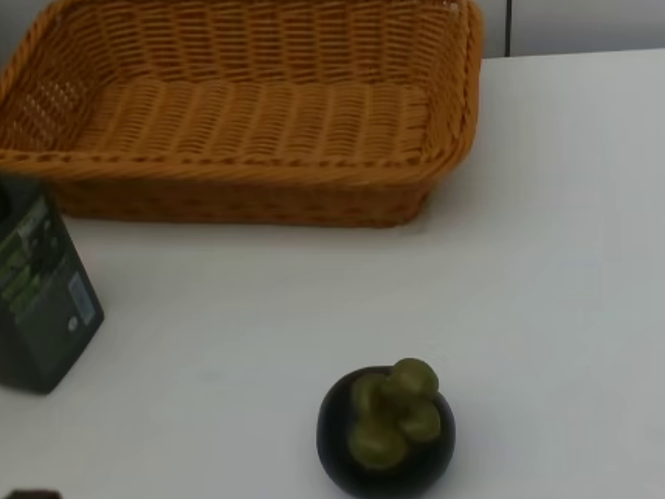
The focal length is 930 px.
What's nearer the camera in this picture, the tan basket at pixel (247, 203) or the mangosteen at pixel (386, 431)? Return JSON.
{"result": "mangosteen"}
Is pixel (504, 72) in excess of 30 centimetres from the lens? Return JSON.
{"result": true}
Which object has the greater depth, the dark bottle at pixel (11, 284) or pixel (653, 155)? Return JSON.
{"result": "pixel (653, 155)"}
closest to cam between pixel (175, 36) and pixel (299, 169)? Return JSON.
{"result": "pixel (299, 169)"}
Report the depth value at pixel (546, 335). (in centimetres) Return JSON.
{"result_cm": 49.3}
